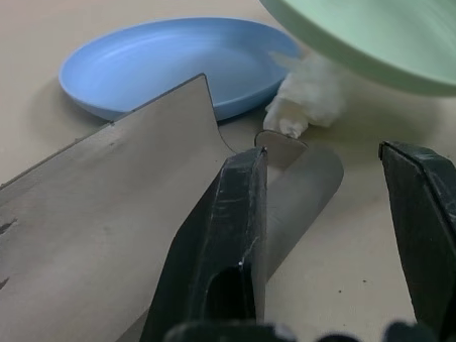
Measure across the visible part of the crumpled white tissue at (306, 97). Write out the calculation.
True span ≈ 4.6 cm
Opposite edges: (281, 86), (341, 114)
Span in pixels = √((341 − 281)² + (114 − 86)²) = 66 px
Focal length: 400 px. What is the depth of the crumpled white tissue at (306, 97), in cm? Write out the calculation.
Distance = focal length × true span / span in pixels = 400 × 4.6 / 66 = 27.9 cm
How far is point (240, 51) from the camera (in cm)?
38.5
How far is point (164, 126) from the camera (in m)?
0.203
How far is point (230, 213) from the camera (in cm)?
6.8
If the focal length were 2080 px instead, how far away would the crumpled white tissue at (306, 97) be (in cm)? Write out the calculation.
Distance = focal length × true span / span in pixels = 2080 × 4.6 / 66 = 145.0 cm
